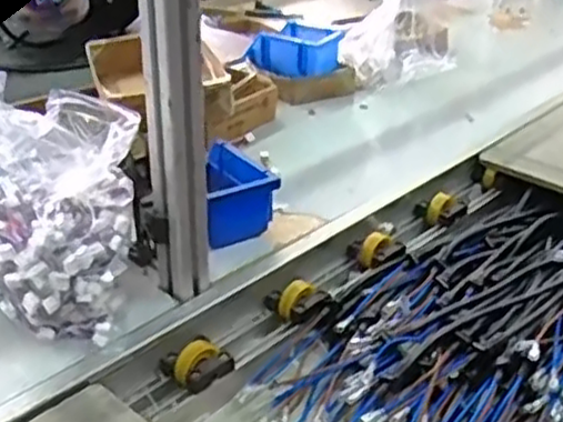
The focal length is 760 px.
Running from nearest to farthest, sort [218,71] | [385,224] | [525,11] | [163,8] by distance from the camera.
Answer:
[163,8]
[385,224]
[218,71]
[525,11]

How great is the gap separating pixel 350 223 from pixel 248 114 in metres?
0.28

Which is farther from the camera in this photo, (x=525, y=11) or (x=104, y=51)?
(x=525, y=11)

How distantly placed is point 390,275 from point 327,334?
0.11 meters

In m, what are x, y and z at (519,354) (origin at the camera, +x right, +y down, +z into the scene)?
(0.235, 0.142, 0.752)

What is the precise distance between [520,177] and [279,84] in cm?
43.1

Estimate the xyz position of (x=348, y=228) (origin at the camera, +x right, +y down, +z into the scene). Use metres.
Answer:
(0.083, 0.021, 0.946)

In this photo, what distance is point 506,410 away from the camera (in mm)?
724

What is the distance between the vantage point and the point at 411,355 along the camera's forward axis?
2.473 ft

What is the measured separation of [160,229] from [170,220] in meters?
0.02

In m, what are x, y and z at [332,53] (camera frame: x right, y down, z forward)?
(0.088, -0.272, 1.319)

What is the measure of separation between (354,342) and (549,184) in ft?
1.36

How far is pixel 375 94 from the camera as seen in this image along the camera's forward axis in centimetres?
128.8

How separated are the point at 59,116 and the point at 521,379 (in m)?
0.51

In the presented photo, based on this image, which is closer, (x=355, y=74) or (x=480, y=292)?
(x=480, y=292)

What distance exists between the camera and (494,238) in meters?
0.96

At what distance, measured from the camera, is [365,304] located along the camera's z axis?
852 millimetres

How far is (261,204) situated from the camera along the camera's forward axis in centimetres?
86.4

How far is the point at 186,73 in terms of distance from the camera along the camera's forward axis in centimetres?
67.3

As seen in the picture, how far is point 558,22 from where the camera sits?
175.8 cm

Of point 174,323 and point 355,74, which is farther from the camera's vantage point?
point 355,74

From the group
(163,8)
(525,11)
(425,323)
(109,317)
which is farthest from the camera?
(525,11)

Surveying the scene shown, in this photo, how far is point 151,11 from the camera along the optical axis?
0.65 metres
